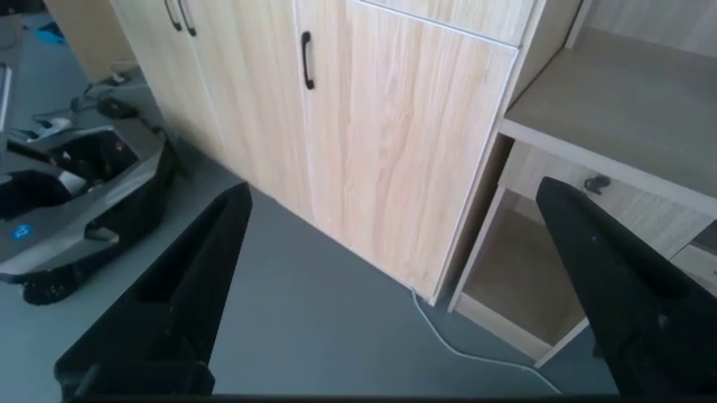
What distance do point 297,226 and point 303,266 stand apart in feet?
0.48

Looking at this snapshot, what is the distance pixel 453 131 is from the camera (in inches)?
24.14

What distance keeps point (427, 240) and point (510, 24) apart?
1.591ft

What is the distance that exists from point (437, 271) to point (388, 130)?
1.291ft

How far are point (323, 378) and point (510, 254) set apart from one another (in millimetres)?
603

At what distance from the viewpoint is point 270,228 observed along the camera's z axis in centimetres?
118.2

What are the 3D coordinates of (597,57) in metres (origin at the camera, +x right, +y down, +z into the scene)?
(0.483, -0.302, 0.728)

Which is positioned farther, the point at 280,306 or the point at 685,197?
the point at 280,306

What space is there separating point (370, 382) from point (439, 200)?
0.50m

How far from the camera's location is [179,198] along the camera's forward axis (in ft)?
4.01

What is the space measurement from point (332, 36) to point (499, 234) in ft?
2.42

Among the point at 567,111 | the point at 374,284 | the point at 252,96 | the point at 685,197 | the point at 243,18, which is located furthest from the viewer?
the point at 374,284

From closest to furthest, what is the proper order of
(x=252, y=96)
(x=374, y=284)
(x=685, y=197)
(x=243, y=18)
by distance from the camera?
1. (x=685, y=197)
2. (x=243, y=18)
3. (x=252, y=96)
4. (x=374, y=284)

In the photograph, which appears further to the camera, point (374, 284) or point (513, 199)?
point (374, 284)

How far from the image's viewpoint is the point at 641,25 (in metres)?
0.77

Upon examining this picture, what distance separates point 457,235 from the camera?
30.52 inches

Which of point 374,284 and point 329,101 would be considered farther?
point 374,284

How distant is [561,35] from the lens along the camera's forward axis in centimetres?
65.9

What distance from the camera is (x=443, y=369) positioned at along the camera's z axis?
945 mm

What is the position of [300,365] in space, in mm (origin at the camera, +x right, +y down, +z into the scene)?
(-138, 398, 939)

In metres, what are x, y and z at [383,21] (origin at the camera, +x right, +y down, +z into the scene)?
(0.043, -0.284, 0.556)

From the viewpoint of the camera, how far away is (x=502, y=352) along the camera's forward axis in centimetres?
98.3

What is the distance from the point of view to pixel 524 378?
37.44 inches
